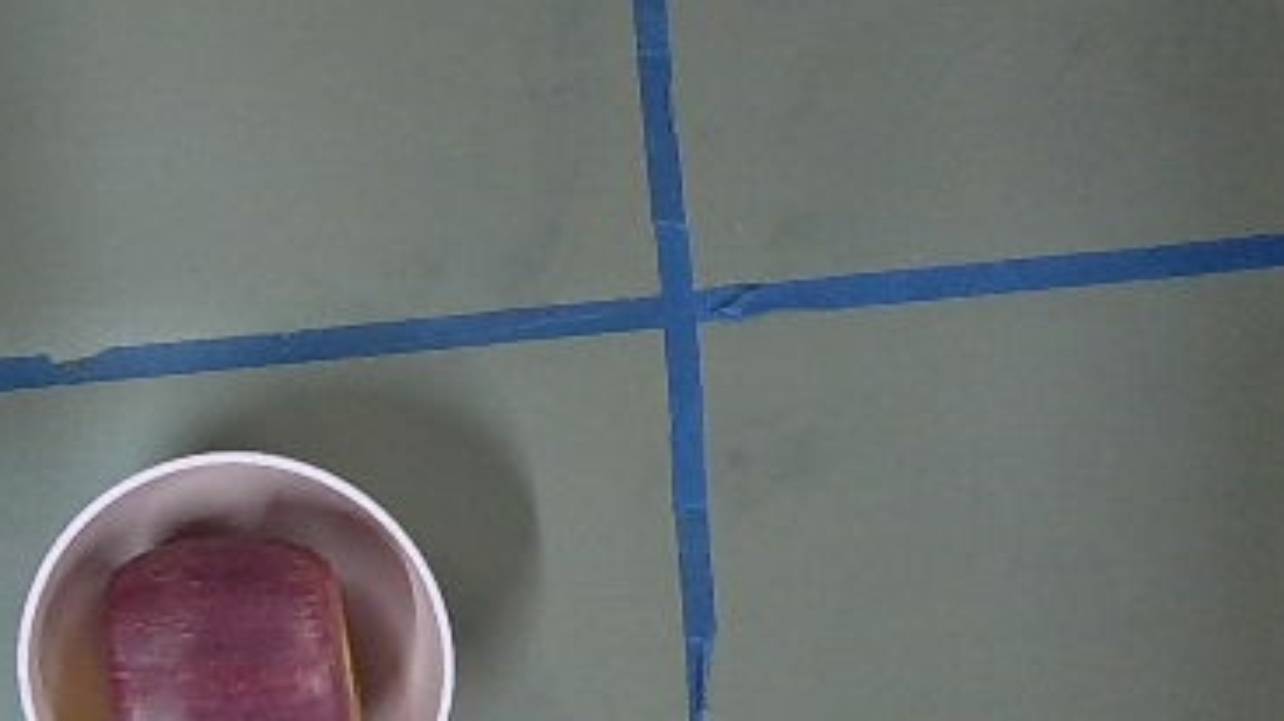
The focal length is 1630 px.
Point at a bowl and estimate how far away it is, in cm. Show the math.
Position in the image: (267, 495)
Edge pixels: (19, 665), (453, 665)
Size in the image = 453 - 19 = 434 px
True size ≈ 11.9 cm
Distance from the camera = focal length * true size / size in the image = 1630 * 11.9 / 434 = 44.7 cm
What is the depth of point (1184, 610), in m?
0.495
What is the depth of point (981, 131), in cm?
47.8
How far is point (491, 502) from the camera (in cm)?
49.4
